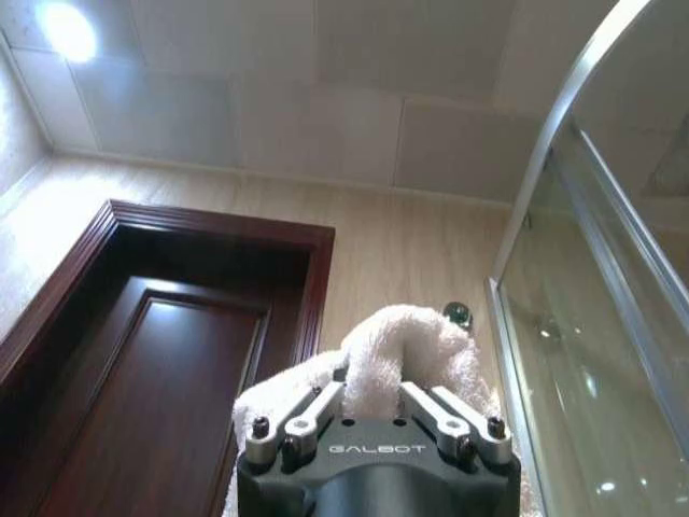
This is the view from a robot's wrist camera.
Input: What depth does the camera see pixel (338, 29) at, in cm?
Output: 107.0 cm
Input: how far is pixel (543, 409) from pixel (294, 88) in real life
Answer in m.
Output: 0.999 m
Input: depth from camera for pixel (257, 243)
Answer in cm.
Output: 110.5 cm
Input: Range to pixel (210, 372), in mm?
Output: 963 mm
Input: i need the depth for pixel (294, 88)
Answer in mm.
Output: 1173 mm
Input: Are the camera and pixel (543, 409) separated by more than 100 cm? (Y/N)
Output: N
